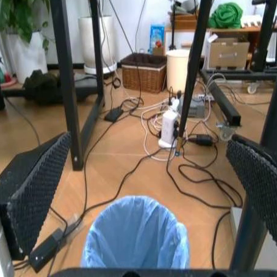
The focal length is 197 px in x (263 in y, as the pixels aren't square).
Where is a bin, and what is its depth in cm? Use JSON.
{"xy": [136, 235], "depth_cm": 56.3}
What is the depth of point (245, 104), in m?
1.634
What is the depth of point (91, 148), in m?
1.208
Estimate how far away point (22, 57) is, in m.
2.103
